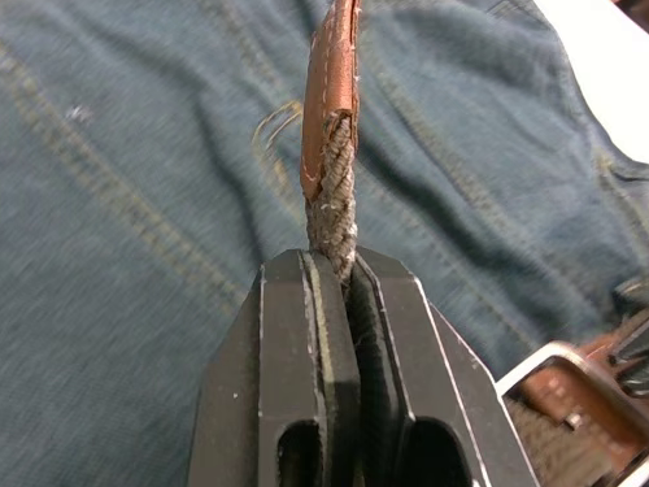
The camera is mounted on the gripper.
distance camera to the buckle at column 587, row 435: 13.7 centimeters
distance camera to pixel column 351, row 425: 6.2 centimeters
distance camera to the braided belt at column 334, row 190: 8.3 centimeters
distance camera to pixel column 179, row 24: 21.0 centimeters
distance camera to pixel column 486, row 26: 30.3 centimeters
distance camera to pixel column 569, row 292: 21.1 centimeters
